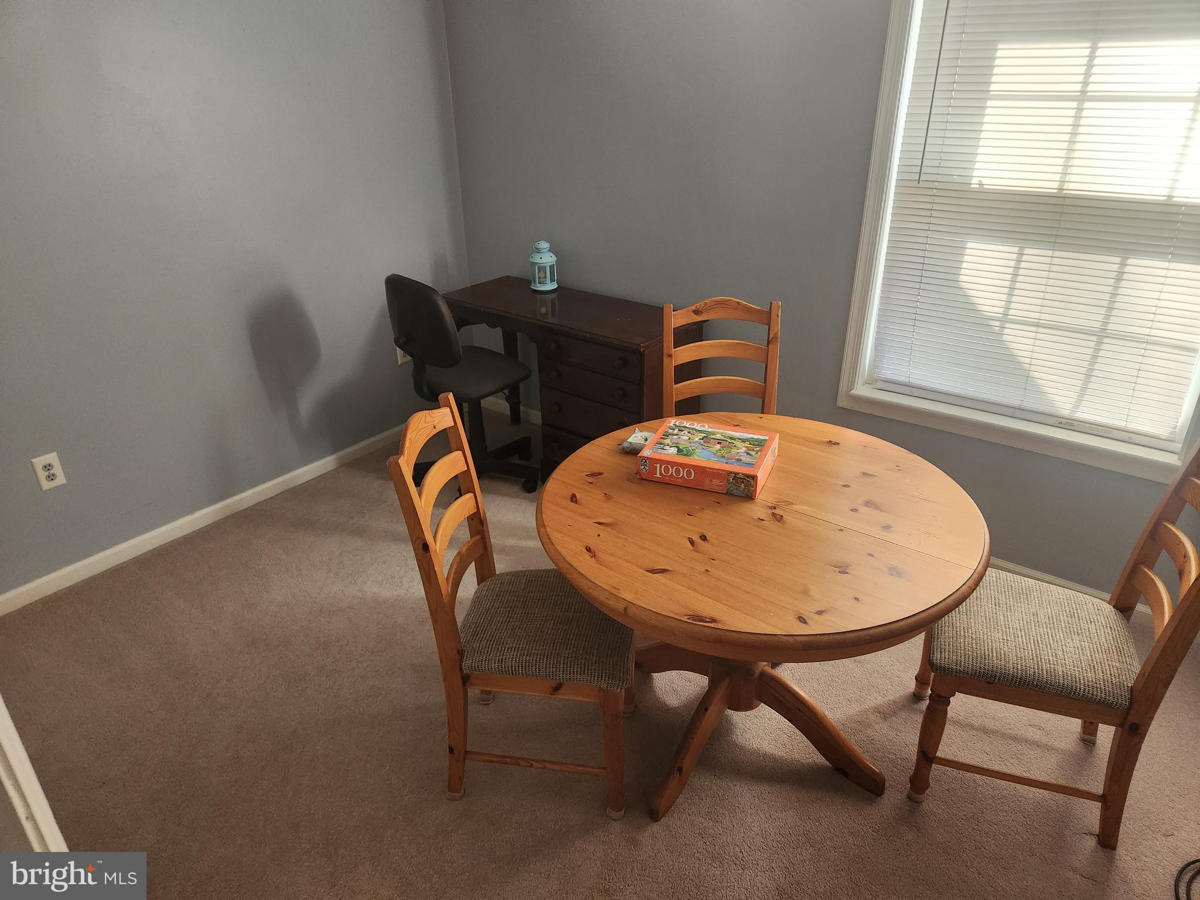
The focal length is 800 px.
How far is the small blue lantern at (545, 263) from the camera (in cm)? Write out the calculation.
Edges: (541, 240), (544, 291)
Real span ≈ 23.6 cm
Span in the image = √((544 - 541)² + (291 - 240)²) = 51 px
Depth = focal length × real span / span in the image = 800 × 23.6 / 51 = 370.2 cm
